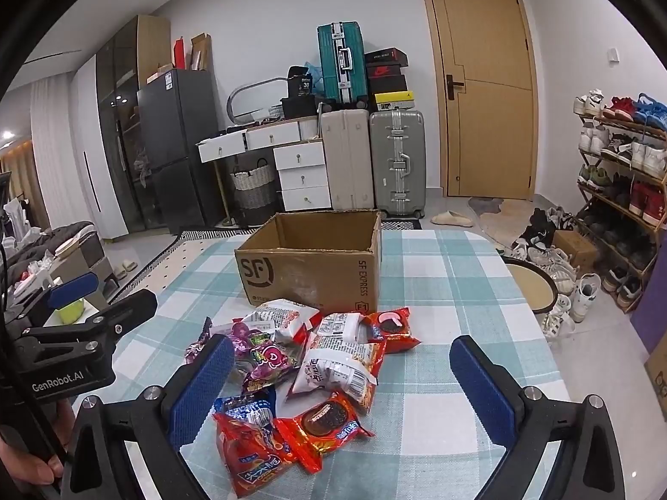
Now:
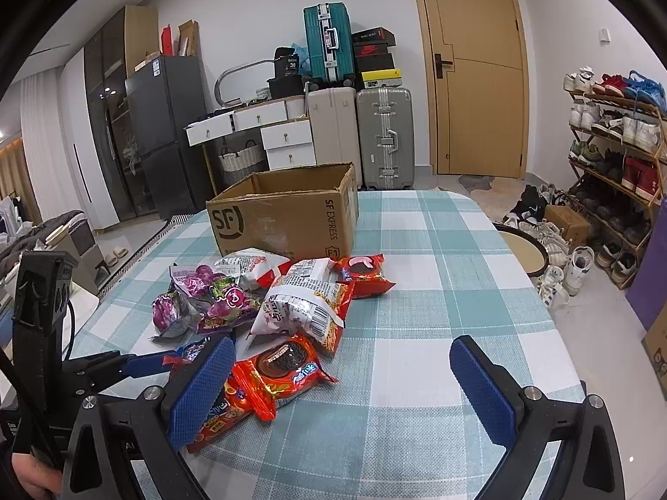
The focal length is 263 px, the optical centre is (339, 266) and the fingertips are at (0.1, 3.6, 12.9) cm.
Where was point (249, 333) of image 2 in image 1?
[290, 391]
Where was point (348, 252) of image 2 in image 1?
[375, 305]
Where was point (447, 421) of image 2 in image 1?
[464, 465]
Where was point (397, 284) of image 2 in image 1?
[423, 340]
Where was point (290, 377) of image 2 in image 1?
[334, 435]
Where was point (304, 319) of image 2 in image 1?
[344, 382]
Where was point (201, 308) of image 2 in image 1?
[242, 367]
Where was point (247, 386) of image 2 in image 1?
[293, 442]
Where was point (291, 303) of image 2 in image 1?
[332, 368]
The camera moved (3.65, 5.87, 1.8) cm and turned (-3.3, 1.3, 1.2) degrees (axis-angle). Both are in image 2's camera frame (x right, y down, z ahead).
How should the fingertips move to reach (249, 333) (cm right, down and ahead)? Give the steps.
Match in image 1: (290, 391)
Lens distortion: too large to triangulate
Depth by eye ≈ 28.4 cm
Right of the camera ≈ -10.4 cm
Down from the camera ≈ 7.8 cm
From the fingertips = (right, down, depth) - fingertips = (-10.4, 7.8, 28.4) - (0.1, 3.6, 12.9) = (-10.5, 4.2, 15.5) cm
If I closed now, would that point be between the fingertips? no
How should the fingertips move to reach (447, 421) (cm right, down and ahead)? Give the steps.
Match in image 1: (464, 465)
Lens distortion: too large to triangulate
Depth by eye ≈ 19.1 cm
Right of the camera ≈ 9.7 cm
Down from the camera ≈ 14.0 cm
From the fingertips = (right, down, depth) - fingertips = (9.7, 14.0, 19.1) - (0.1, 3.6, 12.9) = (9.6, 10.4, 6.2) cm
If I closed now, would that point be between the fingertips? no
